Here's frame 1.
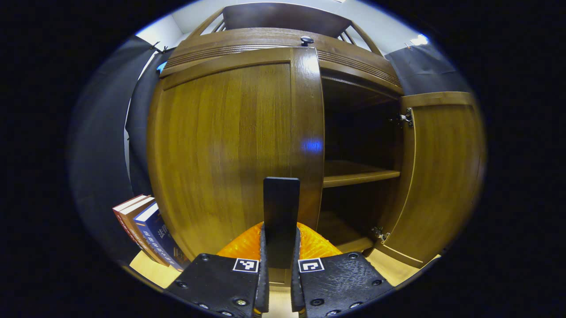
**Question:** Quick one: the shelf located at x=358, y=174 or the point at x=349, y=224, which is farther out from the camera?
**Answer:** the point at x=349, y=224

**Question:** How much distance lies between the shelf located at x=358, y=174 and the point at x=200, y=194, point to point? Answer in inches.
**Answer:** 11.1 inches

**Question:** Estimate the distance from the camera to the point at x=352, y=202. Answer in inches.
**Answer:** 18.4 inches

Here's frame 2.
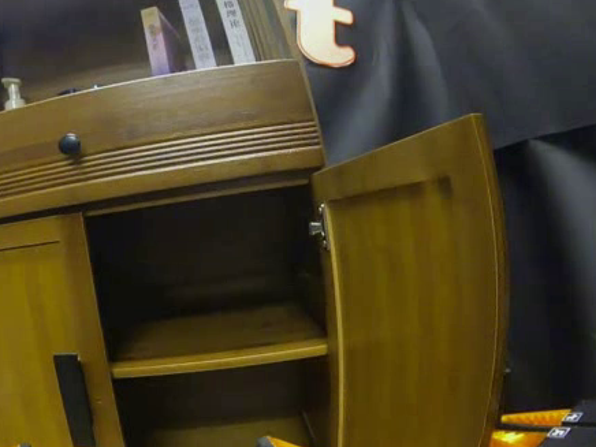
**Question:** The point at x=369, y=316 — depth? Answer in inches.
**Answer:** 15.0 inches

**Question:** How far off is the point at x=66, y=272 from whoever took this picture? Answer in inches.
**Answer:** 16.8 inches

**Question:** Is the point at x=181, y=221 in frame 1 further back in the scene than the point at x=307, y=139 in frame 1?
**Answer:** yep

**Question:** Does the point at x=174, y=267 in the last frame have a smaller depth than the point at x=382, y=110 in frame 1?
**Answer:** nope

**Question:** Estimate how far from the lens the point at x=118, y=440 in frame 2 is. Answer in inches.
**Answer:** 17.1 inches

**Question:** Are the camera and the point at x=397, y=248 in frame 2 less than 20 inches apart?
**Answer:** yep

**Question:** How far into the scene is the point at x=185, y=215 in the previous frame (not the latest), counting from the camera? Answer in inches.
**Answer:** 6.8 inches

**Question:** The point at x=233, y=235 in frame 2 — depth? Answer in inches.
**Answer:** 31.8 inches

